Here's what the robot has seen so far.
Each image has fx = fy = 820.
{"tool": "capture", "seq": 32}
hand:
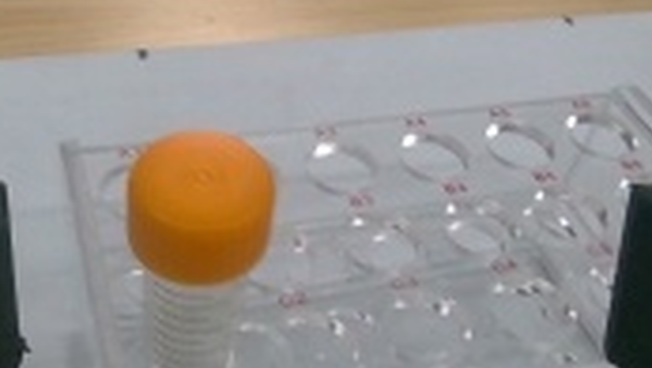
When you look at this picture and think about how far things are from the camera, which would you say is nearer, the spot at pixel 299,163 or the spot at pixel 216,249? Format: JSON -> {"value": "spot at pixel 216,249"}
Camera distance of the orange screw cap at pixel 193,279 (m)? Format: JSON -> {"value_m": 0.112}
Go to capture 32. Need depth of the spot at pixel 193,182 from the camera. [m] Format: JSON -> {"value_m": 0.111}
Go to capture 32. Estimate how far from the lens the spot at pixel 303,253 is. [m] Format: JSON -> {"value_m": 0.175}
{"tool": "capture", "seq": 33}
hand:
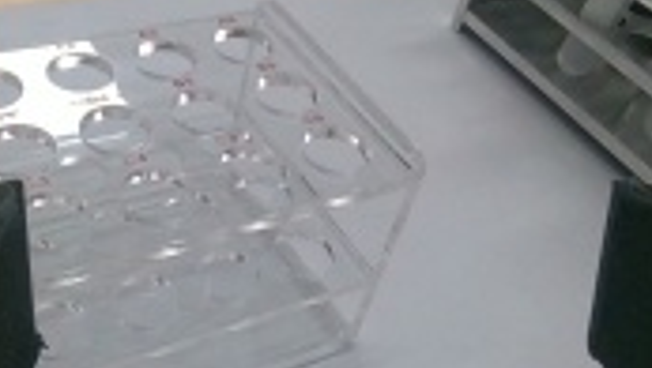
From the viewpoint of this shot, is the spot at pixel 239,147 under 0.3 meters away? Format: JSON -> {"value": true}
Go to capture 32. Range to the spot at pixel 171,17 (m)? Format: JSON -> {"value_m": 0.390}
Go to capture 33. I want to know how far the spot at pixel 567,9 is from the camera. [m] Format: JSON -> {"value_m": 0.346}
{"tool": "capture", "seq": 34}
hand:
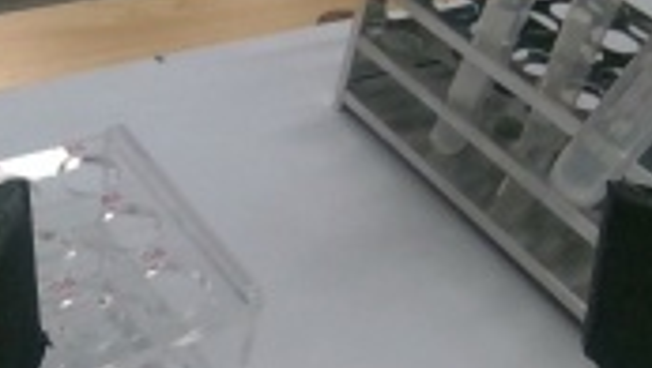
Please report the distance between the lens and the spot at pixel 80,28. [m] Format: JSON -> {"value_m": 0.458}
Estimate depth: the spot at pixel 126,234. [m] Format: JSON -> {"value_m": 0.211}
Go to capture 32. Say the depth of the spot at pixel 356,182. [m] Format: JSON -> {"value_m": 0.192}
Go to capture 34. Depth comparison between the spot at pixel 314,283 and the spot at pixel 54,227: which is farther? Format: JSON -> {"value": "spot at pixel 314,283"}
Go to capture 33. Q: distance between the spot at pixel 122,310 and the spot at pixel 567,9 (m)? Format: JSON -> {"value_m": 0.233}
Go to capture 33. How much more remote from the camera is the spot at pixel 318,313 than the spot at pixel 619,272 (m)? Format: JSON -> {"value_m": 0.151}
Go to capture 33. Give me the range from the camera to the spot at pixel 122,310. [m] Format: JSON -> {"value_m": 0.195}
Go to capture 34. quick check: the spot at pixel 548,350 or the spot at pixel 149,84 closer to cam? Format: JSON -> {"value": "spot at pixel 548,350"}
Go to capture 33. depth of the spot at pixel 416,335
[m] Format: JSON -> {"value_m": 0.259}
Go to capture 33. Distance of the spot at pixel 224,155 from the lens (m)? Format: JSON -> {"value_m": 0.195}
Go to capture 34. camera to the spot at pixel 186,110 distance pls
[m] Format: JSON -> {"value_m": 0.381}
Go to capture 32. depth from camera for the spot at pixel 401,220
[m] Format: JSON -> {"value_m": 0.186}
